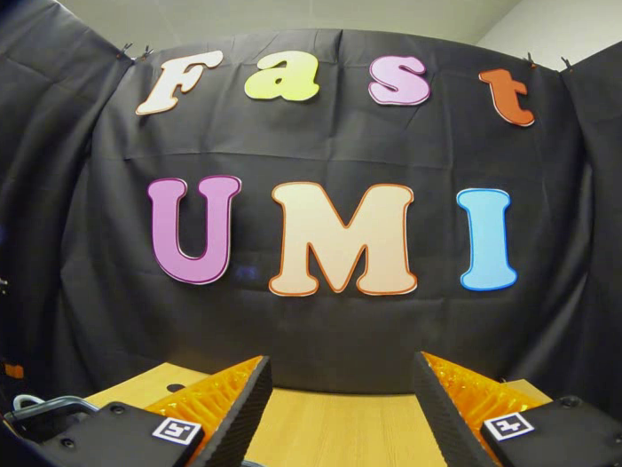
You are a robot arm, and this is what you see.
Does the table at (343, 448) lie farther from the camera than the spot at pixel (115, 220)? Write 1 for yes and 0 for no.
0
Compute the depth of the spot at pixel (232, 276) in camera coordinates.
70.9 cm
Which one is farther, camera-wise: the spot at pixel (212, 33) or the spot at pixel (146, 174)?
the spot at pixel (212, 33)
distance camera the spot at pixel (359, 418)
55.1 cm
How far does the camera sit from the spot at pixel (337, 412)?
58.4 cm
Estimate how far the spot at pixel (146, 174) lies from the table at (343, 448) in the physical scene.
96.5 cm
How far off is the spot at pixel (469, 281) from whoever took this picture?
66.2 cm
